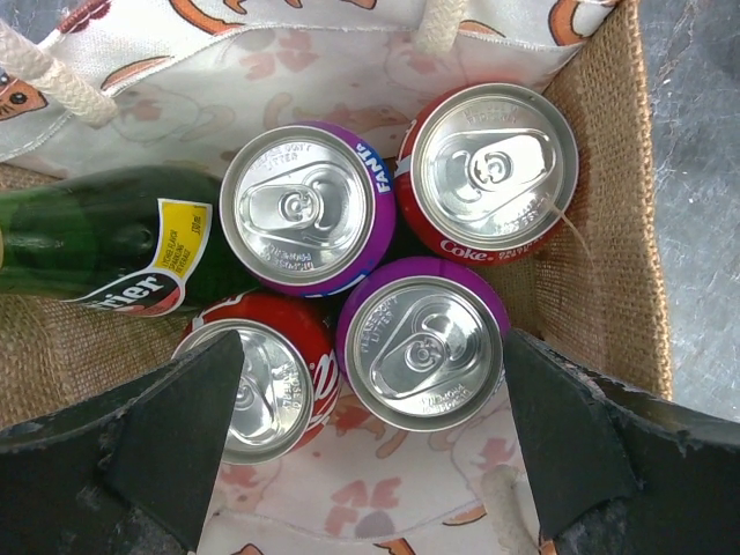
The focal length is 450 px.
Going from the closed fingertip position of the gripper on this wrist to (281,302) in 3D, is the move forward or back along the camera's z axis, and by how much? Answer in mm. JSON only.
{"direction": "forward", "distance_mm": 18}

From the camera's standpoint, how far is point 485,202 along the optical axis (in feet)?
0.490

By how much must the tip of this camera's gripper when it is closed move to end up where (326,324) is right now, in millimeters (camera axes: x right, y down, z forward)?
(-17, -1, 26)

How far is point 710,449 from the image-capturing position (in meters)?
0.056

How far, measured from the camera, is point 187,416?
0.346 ft

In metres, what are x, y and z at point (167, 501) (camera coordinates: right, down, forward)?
(-0.045, 0.048, 0.095)

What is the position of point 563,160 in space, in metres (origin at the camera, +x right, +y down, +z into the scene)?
(0.061, -0.038, 0.146)

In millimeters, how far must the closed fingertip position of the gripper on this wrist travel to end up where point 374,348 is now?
9

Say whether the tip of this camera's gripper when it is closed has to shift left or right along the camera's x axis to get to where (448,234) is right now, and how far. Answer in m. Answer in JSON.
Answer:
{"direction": "right", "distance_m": 0.026}

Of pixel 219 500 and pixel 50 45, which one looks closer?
pixel 50 45

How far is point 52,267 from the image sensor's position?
123 millimetres

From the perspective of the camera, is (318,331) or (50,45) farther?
(318,331)

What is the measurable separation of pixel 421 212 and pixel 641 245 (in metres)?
0.065

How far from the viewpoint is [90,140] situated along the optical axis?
6.20 inches

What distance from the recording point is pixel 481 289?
0.155 meters

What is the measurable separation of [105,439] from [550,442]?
9.3 centimetres

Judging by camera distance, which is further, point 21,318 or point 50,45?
point 21,318

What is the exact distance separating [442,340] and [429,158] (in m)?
0.061

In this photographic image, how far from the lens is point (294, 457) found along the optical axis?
188 mm

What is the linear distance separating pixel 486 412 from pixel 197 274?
0.416 ft

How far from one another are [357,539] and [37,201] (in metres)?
0.143

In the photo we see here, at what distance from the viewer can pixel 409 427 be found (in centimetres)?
15.3

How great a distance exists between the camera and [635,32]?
0.350 feet

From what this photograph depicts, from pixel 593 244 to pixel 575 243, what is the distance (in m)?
0.019

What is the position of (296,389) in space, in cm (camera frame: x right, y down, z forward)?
(-2.8, 3.9, 15.6)
